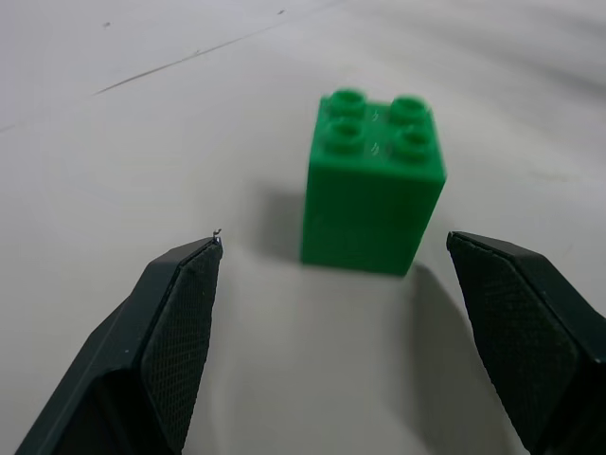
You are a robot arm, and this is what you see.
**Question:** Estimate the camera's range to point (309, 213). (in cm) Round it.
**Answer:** 10 centimetres

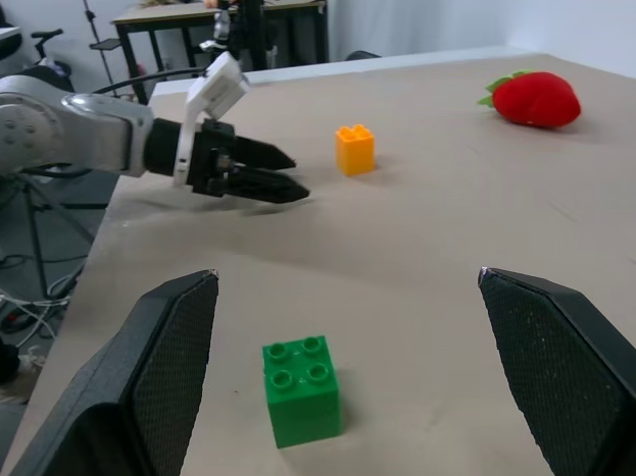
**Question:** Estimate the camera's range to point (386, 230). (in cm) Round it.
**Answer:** 32 centimetres

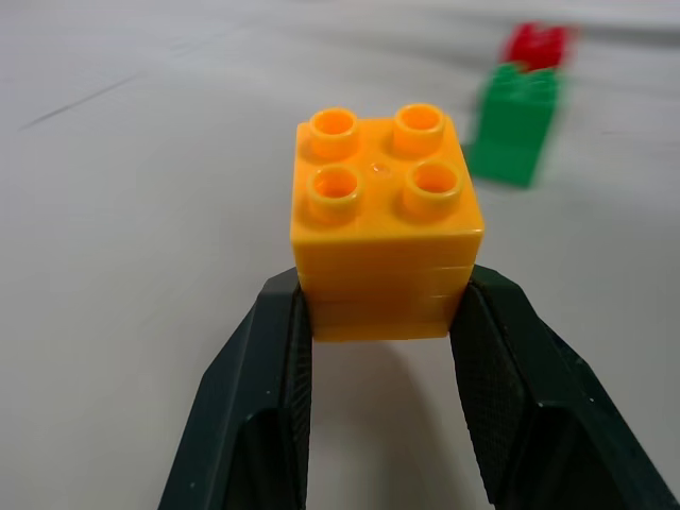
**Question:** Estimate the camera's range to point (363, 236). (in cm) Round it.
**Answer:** 7 centimetres

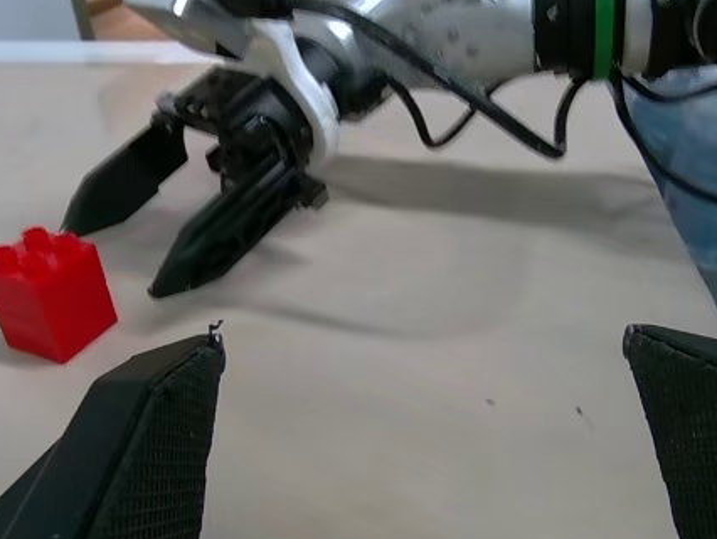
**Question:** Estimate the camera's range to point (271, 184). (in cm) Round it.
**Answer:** 29 centimetres

